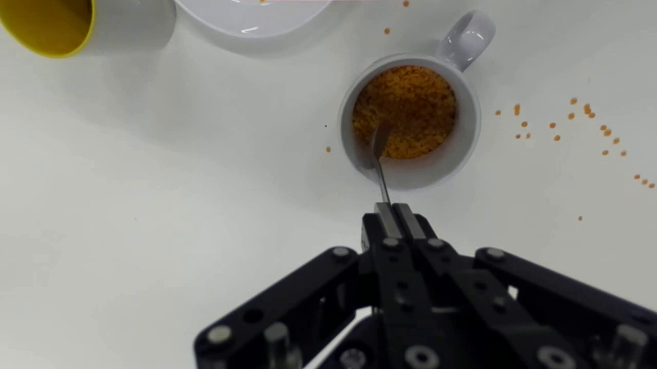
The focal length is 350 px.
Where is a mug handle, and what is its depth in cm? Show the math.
Location: (468, 37)
Endpoints: (451, 27), (481, 52)
Apparent size = √((481 − 451)² + (52 − 27)²) = 39 px
Physical size ≈ 3.1 cm
Distance from the camera = focal length × physical size ÷ apparent size = 350 × 3.1 ÷ 39 = 27.8 cm
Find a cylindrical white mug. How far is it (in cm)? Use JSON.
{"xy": [64, 28], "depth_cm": 27.6}
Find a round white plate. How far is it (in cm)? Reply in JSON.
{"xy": [243, 18], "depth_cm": 29.8}
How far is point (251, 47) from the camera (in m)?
0.313
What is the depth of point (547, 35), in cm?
27.4
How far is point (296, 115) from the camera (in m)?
0.330
